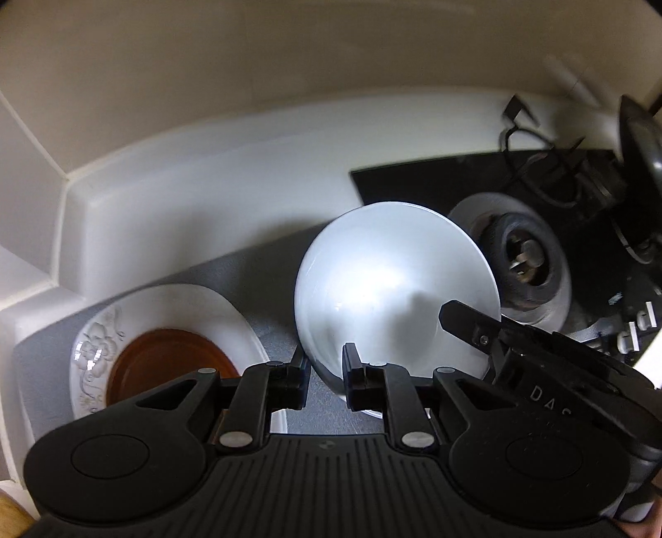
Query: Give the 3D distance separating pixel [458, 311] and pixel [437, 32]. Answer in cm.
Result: 33.8
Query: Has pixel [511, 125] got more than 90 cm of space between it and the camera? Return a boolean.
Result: False
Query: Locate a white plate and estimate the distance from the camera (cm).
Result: [103, 330], 24.0 cm
